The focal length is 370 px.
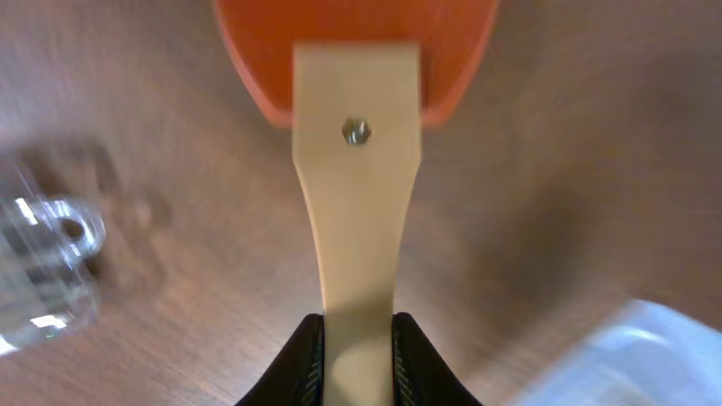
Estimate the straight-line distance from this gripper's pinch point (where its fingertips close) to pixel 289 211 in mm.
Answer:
77

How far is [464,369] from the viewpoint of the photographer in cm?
19.3

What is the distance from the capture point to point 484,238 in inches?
6.89

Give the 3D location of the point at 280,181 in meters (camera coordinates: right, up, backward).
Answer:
(-0.035, 0.010, -0.155)

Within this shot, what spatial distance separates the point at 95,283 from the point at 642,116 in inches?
10.13

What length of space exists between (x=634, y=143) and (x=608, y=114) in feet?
0.070

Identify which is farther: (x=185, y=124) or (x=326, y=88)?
(x=185, y=124)

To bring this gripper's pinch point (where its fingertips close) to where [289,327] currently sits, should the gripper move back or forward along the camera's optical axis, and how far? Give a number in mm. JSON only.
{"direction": "forward", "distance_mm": 77}

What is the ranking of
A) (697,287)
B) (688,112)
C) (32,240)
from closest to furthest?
1. (32,240)
2. (688,112)
3. (697,287)

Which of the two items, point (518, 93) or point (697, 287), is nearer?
point (518, 93)

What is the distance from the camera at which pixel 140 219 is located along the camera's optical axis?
15.1 cm

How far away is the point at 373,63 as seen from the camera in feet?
0.261

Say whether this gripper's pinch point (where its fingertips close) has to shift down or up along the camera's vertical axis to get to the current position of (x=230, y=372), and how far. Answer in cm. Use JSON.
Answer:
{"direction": "down", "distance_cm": 4.7}

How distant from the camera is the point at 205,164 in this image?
149 millimetres

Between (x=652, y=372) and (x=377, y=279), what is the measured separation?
0.227 metres

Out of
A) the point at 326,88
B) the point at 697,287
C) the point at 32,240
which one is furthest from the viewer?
the point at 697,287

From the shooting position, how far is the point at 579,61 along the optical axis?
0.523 ft

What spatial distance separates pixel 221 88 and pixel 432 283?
0.127 meters

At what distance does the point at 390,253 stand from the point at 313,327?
2.5 cm

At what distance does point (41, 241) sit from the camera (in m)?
0.143

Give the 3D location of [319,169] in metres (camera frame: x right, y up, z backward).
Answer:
(-0.009, 0.008, -0.080)

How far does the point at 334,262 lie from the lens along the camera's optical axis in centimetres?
8.2

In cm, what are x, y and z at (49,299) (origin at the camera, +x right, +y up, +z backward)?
(-12.5, -3.8, -14.5)

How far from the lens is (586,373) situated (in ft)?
0.675

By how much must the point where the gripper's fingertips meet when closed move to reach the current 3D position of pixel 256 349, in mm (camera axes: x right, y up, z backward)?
(-49, -35, -78)

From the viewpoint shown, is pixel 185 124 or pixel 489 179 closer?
pixel 185 124

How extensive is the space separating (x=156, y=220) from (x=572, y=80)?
0.623 feet
